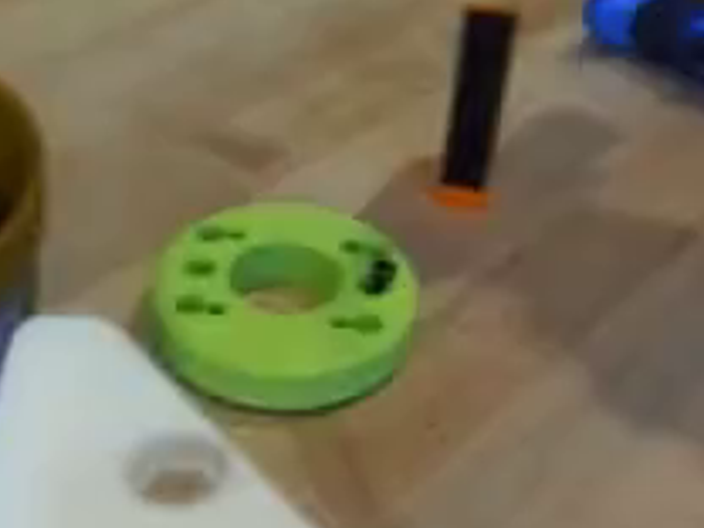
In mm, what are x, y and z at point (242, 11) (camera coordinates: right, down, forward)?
(-54, -125, 600)

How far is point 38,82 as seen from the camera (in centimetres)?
53.2

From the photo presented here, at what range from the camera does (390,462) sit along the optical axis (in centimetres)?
37.9

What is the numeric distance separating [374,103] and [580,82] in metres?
0.100

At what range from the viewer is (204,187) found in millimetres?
481

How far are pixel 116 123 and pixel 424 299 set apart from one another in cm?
16.1

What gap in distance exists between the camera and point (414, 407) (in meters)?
0.398

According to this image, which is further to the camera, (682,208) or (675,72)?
(675,72)

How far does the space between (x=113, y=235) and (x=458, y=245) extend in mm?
129

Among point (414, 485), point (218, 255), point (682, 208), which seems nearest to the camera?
point (414, 485)

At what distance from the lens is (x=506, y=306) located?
17.30 inches

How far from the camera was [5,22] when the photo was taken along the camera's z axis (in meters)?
0.573

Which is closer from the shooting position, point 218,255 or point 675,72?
point 218,255

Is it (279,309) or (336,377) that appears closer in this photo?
(336,377)

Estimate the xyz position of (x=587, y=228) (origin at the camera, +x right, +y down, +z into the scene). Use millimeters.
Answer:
(91, -14, 479)

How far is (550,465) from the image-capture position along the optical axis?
38.3 cm

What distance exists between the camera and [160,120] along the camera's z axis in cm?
51.8

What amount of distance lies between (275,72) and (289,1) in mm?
71

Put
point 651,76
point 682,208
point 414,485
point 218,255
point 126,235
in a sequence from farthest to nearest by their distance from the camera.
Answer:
point 651,76 → point 682,208 → point 126,235 → point 218,255 → point 414,485

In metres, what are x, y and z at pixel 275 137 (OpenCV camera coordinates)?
(-0.032, -0.053, 0.512)

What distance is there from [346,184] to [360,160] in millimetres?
18

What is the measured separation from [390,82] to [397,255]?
0.149 meters

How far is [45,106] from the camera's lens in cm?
51.8
